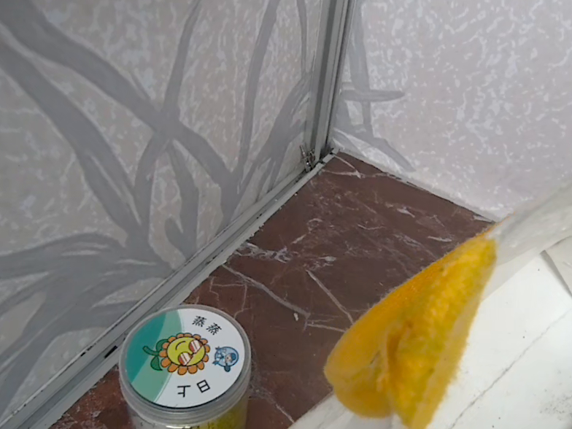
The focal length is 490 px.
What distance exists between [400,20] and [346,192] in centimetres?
20.7

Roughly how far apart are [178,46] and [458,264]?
404 millimetres

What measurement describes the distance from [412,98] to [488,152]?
0.120 metres

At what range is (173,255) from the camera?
551 millimetres

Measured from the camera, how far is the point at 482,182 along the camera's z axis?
65.1cm

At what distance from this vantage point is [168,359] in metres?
0.321

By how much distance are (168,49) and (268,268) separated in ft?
0.686

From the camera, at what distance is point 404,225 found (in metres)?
0.595

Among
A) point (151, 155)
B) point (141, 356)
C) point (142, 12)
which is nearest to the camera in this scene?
point (141, 356)

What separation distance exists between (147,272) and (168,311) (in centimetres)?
18.4

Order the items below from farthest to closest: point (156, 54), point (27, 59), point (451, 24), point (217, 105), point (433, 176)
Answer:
point (433, 176), point (451, 24), point (217, 105), point (156, 54), point (27, 59)

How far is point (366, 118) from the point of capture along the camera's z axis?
0.703m

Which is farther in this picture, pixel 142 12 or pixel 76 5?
pixel 142 12

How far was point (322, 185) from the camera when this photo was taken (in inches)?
25.12

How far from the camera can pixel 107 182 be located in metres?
0.437

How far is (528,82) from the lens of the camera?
0.572m

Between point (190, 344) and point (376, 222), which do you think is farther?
point (376, 222)

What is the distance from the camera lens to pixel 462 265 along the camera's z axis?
9.6 centimetres

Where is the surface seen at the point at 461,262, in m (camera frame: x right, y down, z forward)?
(0.036, 0.009, 0.097)

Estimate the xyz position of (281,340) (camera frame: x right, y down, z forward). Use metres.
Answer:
(-0.002, 0.110, 0.447)

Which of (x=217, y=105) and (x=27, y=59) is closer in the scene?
(x=27, y=59)

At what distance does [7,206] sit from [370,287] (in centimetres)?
32.2

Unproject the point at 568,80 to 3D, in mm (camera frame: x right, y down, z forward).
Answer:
(327, -143, 547)
